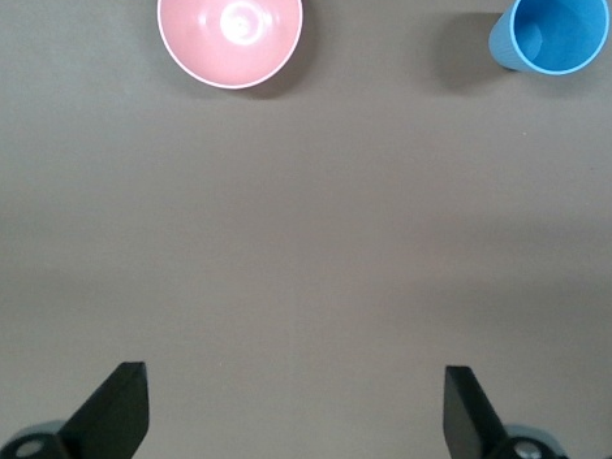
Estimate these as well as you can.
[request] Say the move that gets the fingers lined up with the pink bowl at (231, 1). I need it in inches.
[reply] 3.6 left, 8.4 up
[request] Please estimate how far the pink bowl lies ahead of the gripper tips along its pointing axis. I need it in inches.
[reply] 14.8
